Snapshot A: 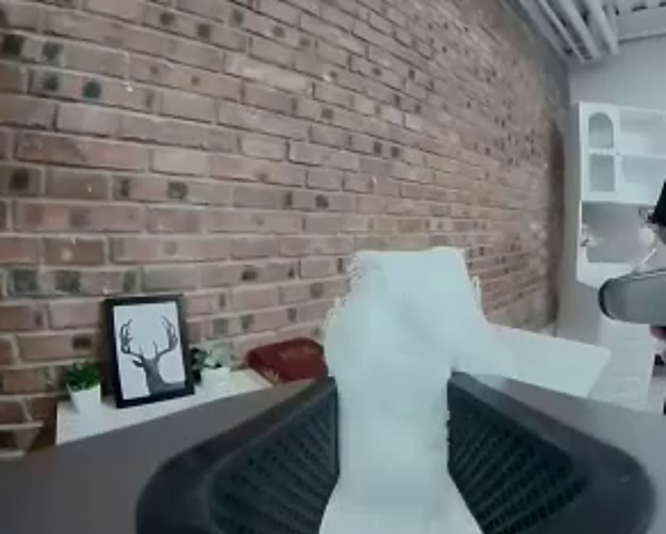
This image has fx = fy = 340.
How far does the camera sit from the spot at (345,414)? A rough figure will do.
Approx. 109 mm.

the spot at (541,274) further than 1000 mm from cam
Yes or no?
Yes.

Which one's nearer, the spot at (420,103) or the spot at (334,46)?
The spot at (334,46).

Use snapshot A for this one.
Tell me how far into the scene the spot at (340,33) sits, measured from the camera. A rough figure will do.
Approx. 848 mm.

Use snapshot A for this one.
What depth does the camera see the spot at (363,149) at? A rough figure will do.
Approx. 964 mm.

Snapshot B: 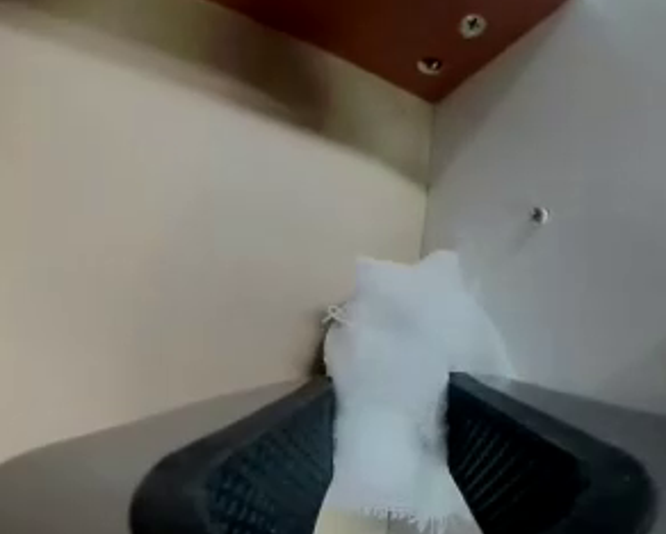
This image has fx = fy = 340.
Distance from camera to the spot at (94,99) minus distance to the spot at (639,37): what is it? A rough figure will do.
Approx. 55 mm.

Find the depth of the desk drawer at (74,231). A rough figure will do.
Approx. 113 mm.

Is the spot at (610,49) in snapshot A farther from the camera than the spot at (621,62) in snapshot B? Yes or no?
Yes.

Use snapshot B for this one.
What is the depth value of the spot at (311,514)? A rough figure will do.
Approx. 94 mm.

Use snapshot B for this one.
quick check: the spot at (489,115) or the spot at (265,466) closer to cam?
The spot at (265,466).

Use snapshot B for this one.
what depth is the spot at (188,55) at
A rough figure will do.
Approx. 129 mm.

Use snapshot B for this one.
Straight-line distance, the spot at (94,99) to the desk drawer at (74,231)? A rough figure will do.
Approx. 53 mm.

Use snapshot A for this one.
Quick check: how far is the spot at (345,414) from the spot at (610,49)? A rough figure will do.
Approx. 3181 mm.

